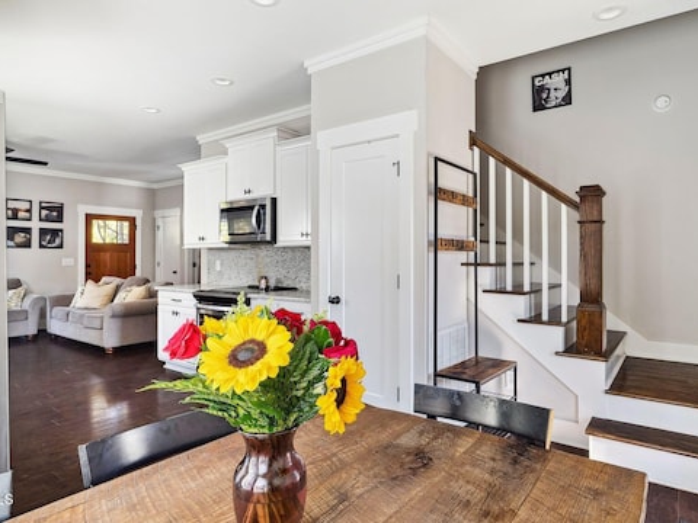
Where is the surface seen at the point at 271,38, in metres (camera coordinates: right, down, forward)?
(-0.51, -1.47, 3.02)

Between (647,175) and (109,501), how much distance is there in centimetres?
391

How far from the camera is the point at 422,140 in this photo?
2.80m

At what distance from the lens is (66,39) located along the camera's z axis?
3126mm

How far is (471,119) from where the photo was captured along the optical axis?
3.42 m

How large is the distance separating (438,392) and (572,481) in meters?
0.58

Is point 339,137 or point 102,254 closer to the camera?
point 339,137

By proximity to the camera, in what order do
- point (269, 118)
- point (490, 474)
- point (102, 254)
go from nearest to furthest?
point (490, 474) < point (269, 118) < point (102, 254)

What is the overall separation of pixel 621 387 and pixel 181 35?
3586mm

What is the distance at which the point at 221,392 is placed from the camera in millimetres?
772

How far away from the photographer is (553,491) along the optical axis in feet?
3.30

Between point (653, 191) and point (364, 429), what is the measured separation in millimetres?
3224

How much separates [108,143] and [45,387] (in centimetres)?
309

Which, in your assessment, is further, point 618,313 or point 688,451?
point 618,313

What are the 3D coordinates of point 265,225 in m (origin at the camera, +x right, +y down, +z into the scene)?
(-0.82, -0.35, 4.52)

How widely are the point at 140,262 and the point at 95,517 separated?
8.68 m

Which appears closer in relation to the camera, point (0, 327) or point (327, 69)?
point (0, 327)

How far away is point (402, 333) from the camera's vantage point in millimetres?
2849

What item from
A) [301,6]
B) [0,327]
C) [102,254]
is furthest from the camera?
[102,254]

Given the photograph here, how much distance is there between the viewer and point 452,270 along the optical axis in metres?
3.11

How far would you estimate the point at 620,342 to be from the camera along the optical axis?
3.14 metres

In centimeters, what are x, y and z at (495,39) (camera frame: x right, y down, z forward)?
(99, -150, 303)

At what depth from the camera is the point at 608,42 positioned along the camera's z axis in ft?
11.7
